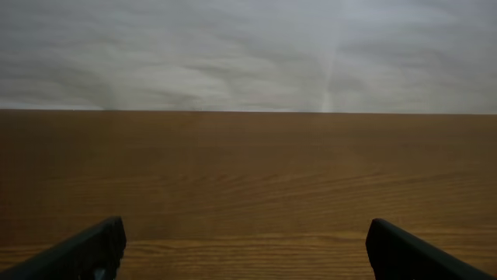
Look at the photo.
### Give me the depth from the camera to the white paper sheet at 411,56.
around 60.2 centimetres

